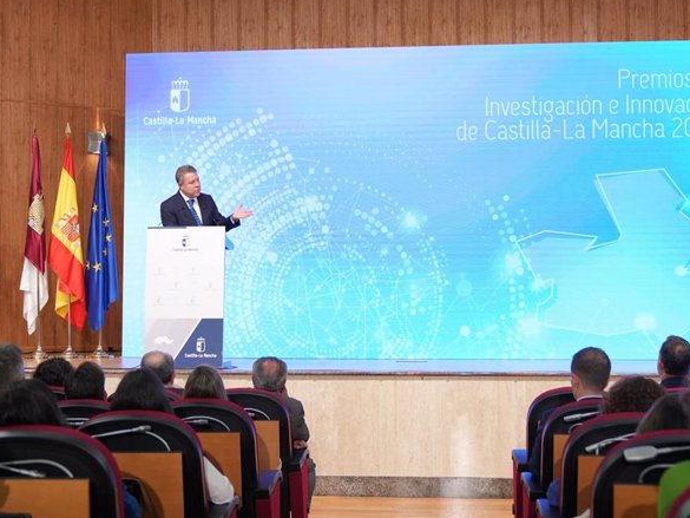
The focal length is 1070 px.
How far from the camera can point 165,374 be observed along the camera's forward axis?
4578 mm

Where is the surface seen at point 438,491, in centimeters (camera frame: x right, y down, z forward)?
(58, 145, 673)

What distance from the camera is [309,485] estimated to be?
532 centimetres

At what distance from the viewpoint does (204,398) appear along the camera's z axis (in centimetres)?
382

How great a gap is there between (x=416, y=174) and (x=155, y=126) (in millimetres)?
2211

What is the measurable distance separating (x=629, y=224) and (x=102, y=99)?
4.72 m

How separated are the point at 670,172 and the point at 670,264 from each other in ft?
2.39

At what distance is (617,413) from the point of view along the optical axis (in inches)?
118

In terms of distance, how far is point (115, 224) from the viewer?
9.71 m

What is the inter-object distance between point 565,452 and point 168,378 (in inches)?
86.8

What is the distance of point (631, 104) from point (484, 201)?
1.40 metres

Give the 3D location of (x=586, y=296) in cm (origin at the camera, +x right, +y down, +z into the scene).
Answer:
(192, 30, 858)

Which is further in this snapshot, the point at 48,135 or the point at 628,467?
the point at 48,135

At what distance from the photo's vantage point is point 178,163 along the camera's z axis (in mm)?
8881

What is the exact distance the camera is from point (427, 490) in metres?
6.76

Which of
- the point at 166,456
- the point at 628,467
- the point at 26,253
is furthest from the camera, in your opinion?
the point at 26,253

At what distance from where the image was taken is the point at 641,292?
8544 millimetres

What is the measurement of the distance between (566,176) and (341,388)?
9.71ft

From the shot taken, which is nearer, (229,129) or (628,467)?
(628,467)

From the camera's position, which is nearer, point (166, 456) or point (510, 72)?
point (166, 456)

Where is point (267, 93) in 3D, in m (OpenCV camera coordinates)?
(-0.64, -1.36, 8.85)

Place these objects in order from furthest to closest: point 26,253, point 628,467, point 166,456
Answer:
1. point 26,253
2. point 166,456
3. point 628,467

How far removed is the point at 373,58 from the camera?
8815 millimetres
